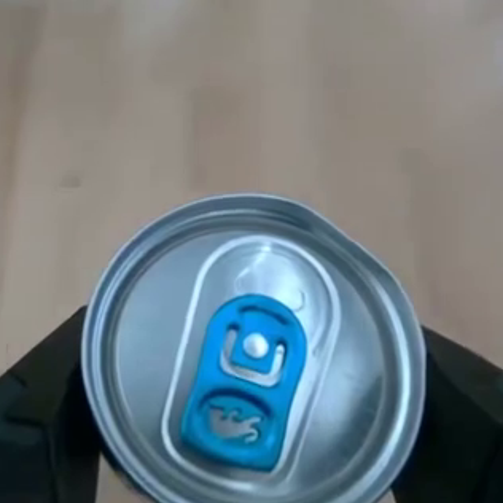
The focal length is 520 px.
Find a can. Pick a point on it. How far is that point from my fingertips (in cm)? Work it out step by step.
Where the fingertips would meet: at (233, 337), depth ≈ 10.9 cm
Can: at (253, 349), depth ≈ 8.1 cm
Forward = object depth − fingertip depth = 8.1 − 10.9 = -2.8 cm
Right of the fingertips ≈ 0.1 cm
Down from the fingertips ≈ -0.3 cm
Distance = √(forward² + right² + down²) = √((-2.8)² + 0.1² + (-0.3)²) = 2.8 cm
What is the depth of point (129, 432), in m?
0.08
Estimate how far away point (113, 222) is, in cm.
28.2
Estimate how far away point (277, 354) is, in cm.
8.2
